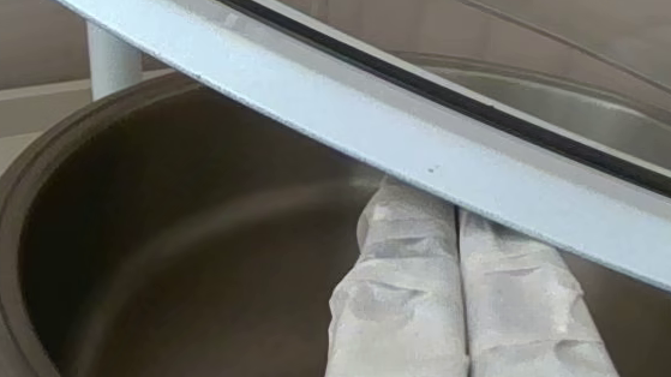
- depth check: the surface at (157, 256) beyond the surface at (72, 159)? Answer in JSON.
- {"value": true}
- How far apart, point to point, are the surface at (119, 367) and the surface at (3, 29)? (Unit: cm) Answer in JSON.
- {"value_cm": 35.5}
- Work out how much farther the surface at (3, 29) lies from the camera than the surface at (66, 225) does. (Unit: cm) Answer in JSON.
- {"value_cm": 28.9}
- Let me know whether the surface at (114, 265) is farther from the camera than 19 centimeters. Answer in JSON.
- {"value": true}
